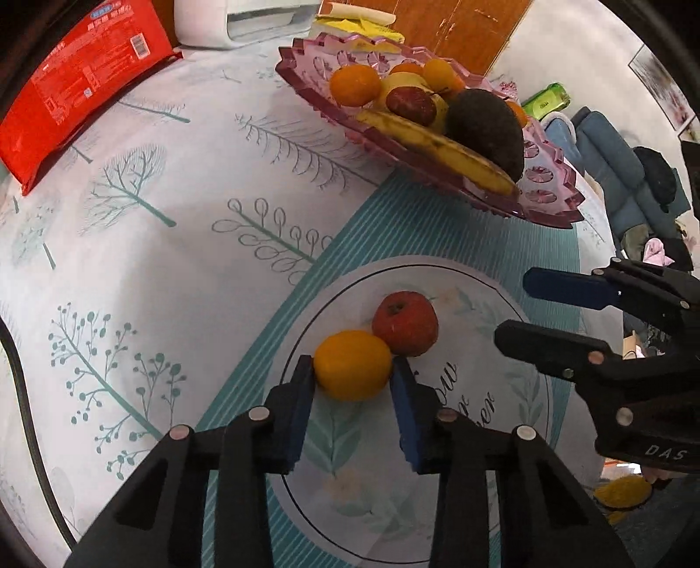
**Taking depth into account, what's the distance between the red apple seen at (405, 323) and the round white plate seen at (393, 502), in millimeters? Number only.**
97

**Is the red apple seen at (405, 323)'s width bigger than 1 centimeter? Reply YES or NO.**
YES

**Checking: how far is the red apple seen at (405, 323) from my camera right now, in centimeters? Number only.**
11.8

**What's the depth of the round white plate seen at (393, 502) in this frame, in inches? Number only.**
4.3

